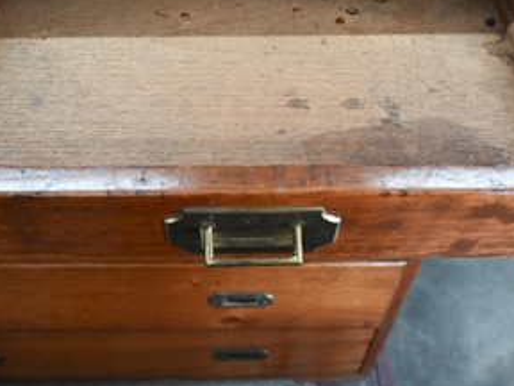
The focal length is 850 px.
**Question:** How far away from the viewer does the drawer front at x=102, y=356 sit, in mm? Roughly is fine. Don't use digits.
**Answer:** eight hundred seventy-five millimetres

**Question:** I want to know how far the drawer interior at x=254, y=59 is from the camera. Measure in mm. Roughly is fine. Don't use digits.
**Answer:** six hundred fifty-one millimetres

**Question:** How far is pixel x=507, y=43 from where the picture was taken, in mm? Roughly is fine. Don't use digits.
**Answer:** six hundred sixty-three millimetres

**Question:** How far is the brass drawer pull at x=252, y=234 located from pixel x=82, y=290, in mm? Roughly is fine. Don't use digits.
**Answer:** two hundred ninety-one millimetres

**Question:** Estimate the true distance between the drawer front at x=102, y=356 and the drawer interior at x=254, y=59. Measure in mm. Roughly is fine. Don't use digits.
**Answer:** four hundred one millimetres

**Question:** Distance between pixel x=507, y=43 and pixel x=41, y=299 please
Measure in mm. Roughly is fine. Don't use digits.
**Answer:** four hundred sixty millimetres

